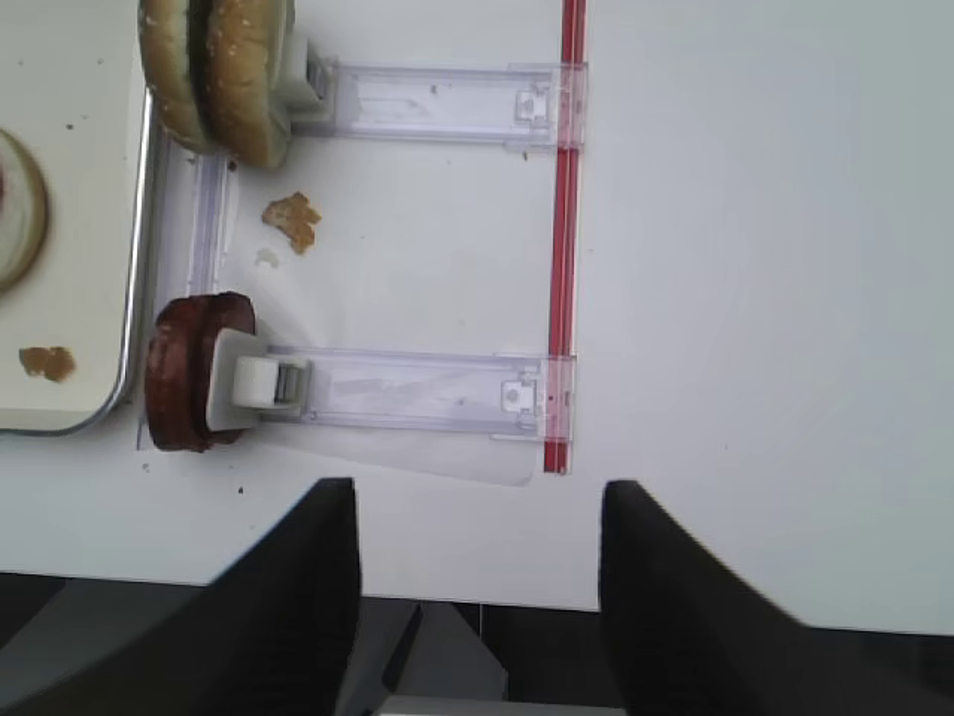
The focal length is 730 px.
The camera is 32.4 cm above the tabletop.
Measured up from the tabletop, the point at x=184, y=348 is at 6.4 cm.
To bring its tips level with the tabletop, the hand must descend 20.2 cm.
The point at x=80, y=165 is 0.0 cm above the tabletop.
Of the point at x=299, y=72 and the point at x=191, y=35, the point at x=191, y=35 is higher.
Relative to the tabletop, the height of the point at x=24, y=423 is 1.9 cm.
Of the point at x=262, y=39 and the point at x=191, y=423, the point at x=262, y=39 is higher.
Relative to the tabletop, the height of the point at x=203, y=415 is 5.1 cm.
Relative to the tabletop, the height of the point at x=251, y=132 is 5.7 cm.
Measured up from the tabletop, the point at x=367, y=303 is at 0.0 cm.
